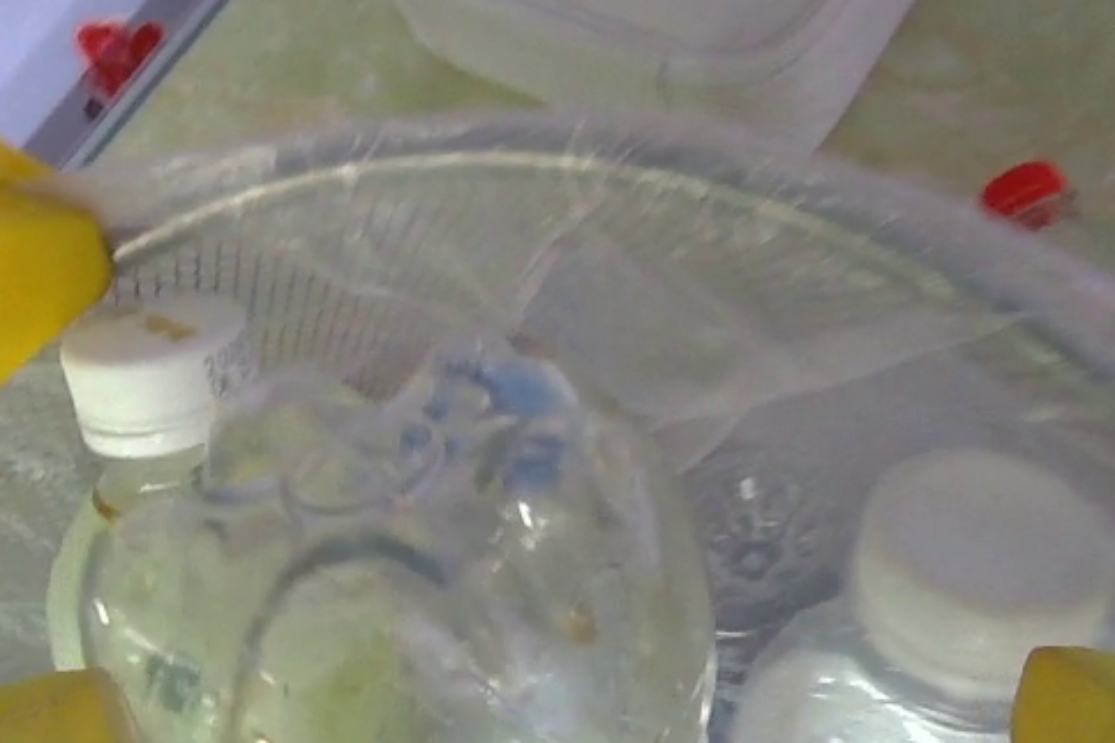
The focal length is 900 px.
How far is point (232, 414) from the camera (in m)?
0.153
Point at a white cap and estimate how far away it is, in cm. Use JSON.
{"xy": [151, 368], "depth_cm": 14.1}
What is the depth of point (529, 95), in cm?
47.5
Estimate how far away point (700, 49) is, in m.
0.354
